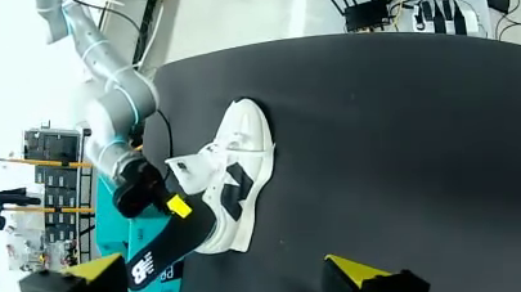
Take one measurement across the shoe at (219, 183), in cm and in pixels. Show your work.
Actual size ≈ 15.1 cm
Edges: (188, 194), (273, 165)
Size in pixels = √((273 − 188)² + (194 − 165)²) = 90 px
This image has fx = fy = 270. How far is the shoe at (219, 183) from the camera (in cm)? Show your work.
Distance from the camera = focal length × actual size / size in pixels = 270 × 15.1 / 90 = 45.3 cm
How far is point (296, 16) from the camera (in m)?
1.356
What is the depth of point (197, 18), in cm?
221.9
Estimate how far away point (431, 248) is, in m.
0.244
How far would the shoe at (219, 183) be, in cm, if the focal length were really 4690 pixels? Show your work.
Distance from the camera = focal length × actual size / size in pixels = 4690 × 15.1 / 90 = 786.9 cm
